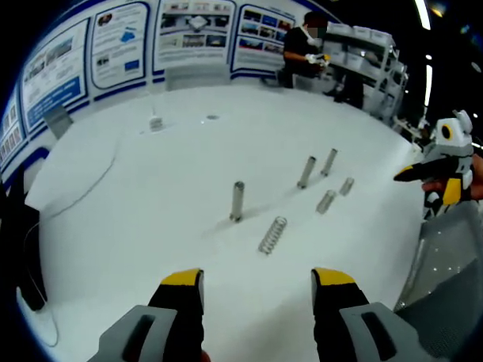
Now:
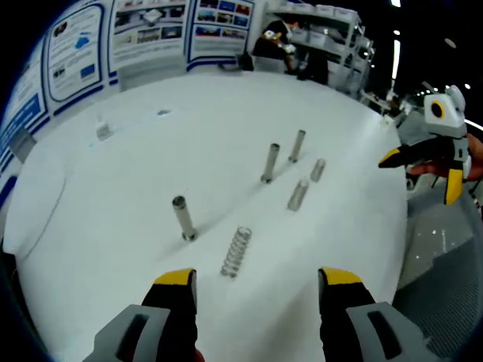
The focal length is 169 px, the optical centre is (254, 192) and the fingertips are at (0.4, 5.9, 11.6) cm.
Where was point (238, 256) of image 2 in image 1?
[274, 239]
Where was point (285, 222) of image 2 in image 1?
[313, 223]
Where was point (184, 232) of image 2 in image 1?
[232, 213]
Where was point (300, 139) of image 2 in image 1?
[332, 156]
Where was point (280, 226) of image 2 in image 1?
[309, 225]
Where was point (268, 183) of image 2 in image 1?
[302, 189]
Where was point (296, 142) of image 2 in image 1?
[328, 159]
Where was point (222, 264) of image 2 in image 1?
[259, 243]
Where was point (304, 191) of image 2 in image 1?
[331, 199]
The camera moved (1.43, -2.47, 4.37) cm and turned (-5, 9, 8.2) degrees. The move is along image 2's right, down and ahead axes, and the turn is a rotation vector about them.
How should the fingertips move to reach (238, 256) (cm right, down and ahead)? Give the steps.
In image 1: (274, 239)
Lens distortion: small
With the camera's turn undone = (274, 239) rotated by (5, -9, -8.2) degrees = (253, 222)
Shift in y = 222 - 256 = -34 px
Pixels from centre = 222 - 192 = 30 px
Depth = (focal length * move down - pixels from centre * move ahead) / shift = (169 * (-2.47) - 30 * 4.37) / (-34) = (-417.43 - 131.1) / (-34) = -548.53 / (-34) = 16.1 cm
Right of the camera ~ -1.7 cm
Down from the camera ~ 6.4 cm
Offset = (right, down, depth) - fingertips = (-1.7, 6.4, 16.1) - (0.4, 5.9, 11.6) = (-2.1, 0.5, 4.5) cm
Between the fingers? no
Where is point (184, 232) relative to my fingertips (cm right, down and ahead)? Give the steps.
In image 1: (232, 213)
Lens distortion: too large to triangulate
Estimated depth ~ 15.1 cm
Right of the camera ~ -6.9 cm
Down from the camera ~ 3.9 cm
Offset = (right, down, depth) - fingertips = (-6.9, 3.9, 15.1) - (0.4, 5.9, 11.6) = (-7.3, -2.0, 3.5) cm
Between the fingers? no
